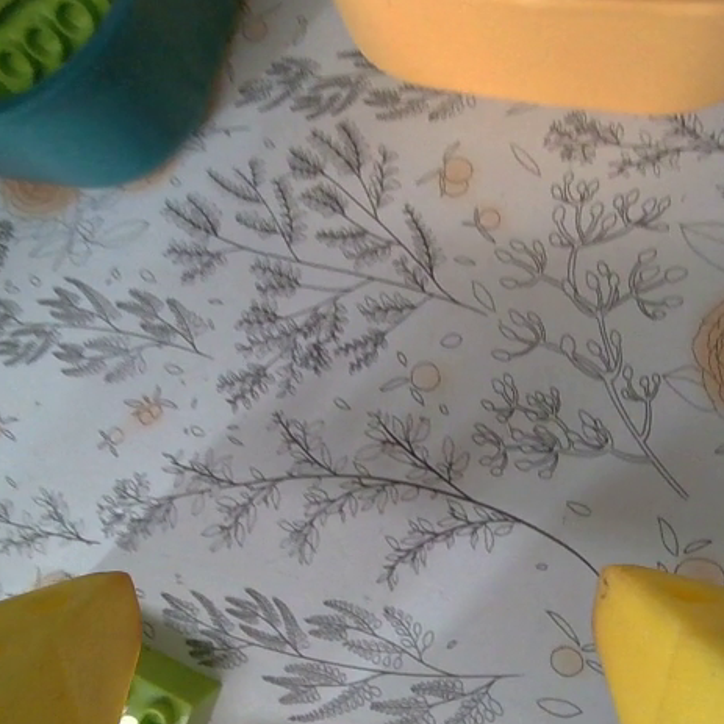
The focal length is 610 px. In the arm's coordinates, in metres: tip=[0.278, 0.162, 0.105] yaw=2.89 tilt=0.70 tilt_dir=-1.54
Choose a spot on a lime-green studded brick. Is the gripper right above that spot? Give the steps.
Lime-green studded brick: at (22, 36)
Where the gripper would land: (436, 558)
Error right in the picture ≈ -0.125 m
Error up in the picture ≈ 0.170 m
Picture right, in the arm's axes = (cos(yaw), sin(yaw)) = (cos(2.89), sin(2.89)) = (-0.969, 0.249)
Picture up, in the arm's axes = (-sin(yaw), cos(yaw)) = (-0.249, -0.969)
Move = error right * picture right + error up * picture up = -0.125 * (-0.969, 0.249) + 0.170 * (-0.249, -0.969) = (0.079, -0.196) m
Goal = tip + move = (0.278, 0.162) + (0.079, -0.196) = (0.357, -0.034) m
Length of the move = sqrt(0.079^2 + (-0.196)^2) = 0.211 m
Lined up (within 0.02 m)? 0.211 >= 0.02, so no
